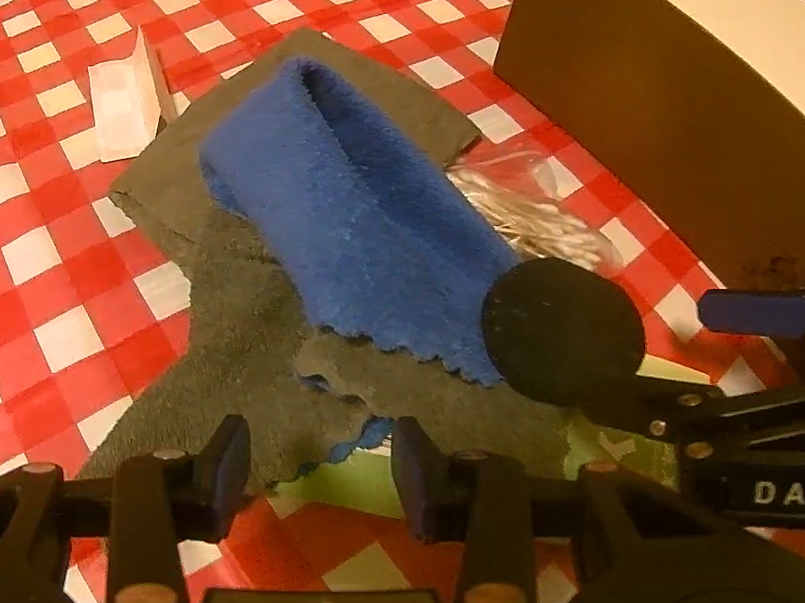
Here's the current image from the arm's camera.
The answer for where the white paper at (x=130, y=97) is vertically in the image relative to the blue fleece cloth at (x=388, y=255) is up.
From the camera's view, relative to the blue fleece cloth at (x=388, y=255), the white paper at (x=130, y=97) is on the left.
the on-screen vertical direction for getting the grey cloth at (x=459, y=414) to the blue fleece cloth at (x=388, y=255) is up
